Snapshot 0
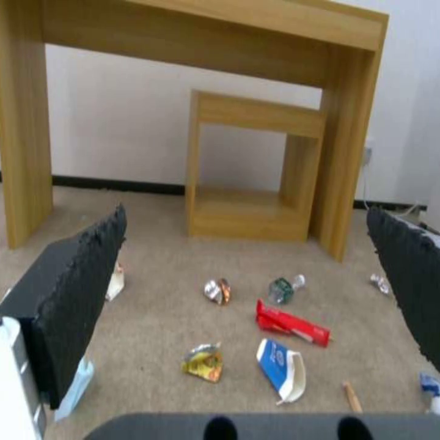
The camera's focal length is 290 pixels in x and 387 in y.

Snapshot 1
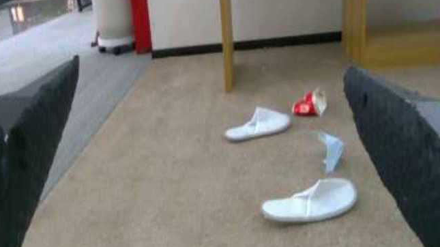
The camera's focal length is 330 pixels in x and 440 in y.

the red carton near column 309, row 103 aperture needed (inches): 4.5
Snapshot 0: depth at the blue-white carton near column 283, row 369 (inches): 27.4
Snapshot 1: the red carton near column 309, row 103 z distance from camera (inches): 50.0
